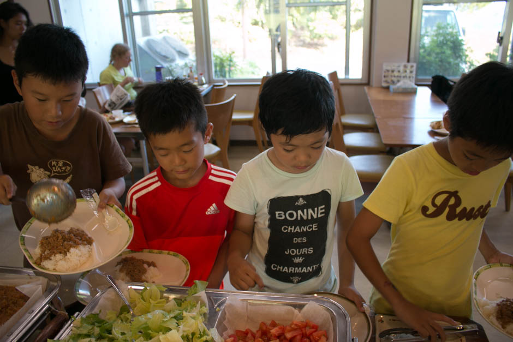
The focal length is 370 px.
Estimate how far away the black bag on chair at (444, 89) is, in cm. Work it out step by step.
Edge pixels: (446, 77), (437, 97)
True span ≈ 21.9 cm
Span in the image = √((446 - 437)² + (97 - 77)²) = 22 px
Distance from the camera = focal length · true span / span in the image = 370 · 21.9 / 22 = 368.3 cm
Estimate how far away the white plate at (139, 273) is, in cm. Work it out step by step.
Edge pixels: (74, 286), (189, 263)
True span ≈ 31.2 cm
Span in the image = √((189 - 74)² + (286 - 263)²) = 117 px
Distance from the camera = focal length · true span / span in the image = 370 · 31.2 / 117 = 98.7 cm
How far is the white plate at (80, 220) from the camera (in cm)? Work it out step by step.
Edge pixels: (26, 258), (127, 215)
True span ≈ 31.8 cm
Span in the image = √((127 - 26)² + (258 - 215)²) = 110 px
Distance from the camera = focal length · true span / span in the image = 370 · 31.8 / 110 = 107.0 cm
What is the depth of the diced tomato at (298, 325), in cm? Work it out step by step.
Edge pixels: (290, 325), (305, 324)
True span ≈ 3.2 cm
Span in the image = √((305 - 290)² + (325 - 324)²) = 15 px
Distance from the camera = focal length · true span / span in the image = 370 · 3.2 / 15 = 78.9 cm
